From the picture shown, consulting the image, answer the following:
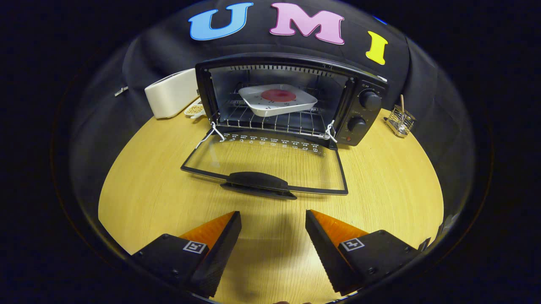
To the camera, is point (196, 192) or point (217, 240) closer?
point (217, 240)

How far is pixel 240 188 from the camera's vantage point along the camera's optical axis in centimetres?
19.9

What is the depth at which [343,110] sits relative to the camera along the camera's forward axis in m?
0.21

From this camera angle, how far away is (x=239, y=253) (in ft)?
0.47

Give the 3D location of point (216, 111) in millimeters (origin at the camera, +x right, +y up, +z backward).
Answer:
(-110, 101, -236)

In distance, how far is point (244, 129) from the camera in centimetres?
27.4

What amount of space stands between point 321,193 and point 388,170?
0.22 m

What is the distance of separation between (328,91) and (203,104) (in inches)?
10.57

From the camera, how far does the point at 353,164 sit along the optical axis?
0.26m

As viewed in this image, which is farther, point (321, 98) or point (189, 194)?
point (321, 98)

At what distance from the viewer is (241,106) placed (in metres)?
0.31

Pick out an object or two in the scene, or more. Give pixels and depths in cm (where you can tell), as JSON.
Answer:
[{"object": "wire rack", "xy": [270, 120]}, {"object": "small wire holder", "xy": [400, 120]}, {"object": "white square plate", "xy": [277, 100], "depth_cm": 25.5}, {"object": "cream-coloured toaster", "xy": [171, 93], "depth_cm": 29.7}, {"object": "wooden bench", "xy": [380, 185], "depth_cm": 21.9}]

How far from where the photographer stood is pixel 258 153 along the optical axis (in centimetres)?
27.1

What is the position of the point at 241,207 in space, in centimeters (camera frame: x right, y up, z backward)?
(-5.0, -8.9, -19.7)

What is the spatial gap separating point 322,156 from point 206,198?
0.24 metres

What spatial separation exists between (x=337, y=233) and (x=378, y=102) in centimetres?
22.9

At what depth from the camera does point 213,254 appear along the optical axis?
0.06 meters

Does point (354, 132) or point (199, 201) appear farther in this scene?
point (354, 132)
